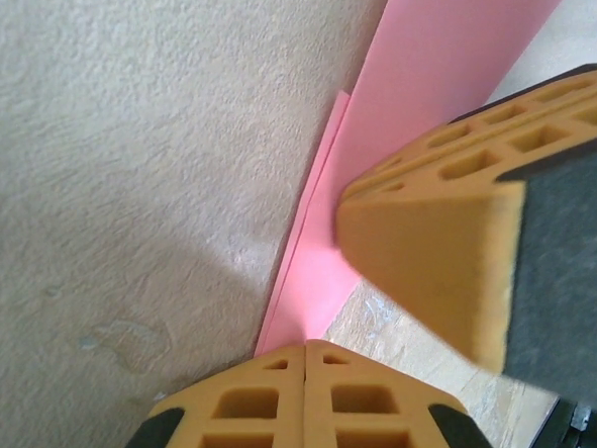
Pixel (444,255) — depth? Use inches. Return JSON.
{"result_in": 2.7}
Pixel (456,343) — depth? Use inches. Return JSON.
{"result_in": 2.8}
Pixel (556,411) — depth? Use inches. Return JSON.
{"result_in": 13.0}
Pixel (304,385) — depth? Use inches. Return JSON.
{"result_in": 2.8}
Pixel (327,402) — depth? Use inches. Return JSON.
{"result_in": 2.6}
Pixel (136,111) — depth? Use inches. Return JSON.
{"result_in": 2.3}
